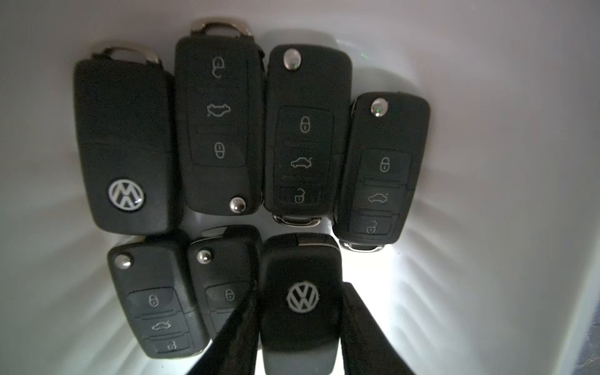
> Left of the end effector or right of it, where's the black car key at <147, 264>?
left
